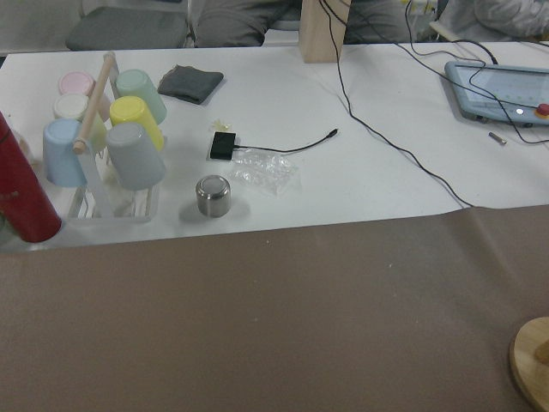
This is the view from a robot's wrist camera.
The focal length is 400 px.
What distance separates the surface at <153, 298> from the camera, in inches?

Depth: 18.5 in.

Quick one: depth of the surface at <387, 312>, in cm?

The camera is 47.4 cm from the surface at <387, 312>.

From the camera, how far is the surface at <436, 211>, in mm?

728 mm from the camera.

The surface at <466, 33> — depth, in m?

It's about 1.418 m away.

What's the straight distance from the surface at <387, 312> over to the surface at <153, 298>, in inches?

My estimate is 10.9 in.

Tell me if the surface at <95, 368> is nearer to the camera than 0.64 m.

yes

